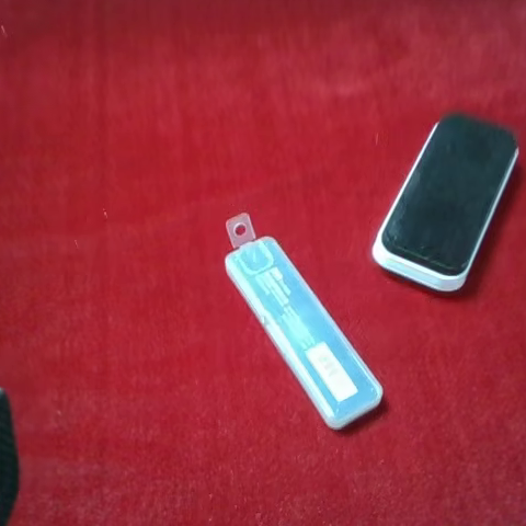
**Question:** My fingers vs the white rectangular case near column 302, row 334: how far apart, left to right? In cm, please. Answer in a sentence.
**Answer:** The lateral offset of the white rectangular case near column 302, row 334 from the gripper fingertips is 1.7 cm to the right.

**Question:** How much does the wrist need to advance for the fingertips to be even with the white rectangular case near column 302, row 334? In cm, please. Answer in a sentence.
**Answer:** The remaining forward travel before the fingers are even with the white rectangular case near column 302, row 334 is 23.9 cm.

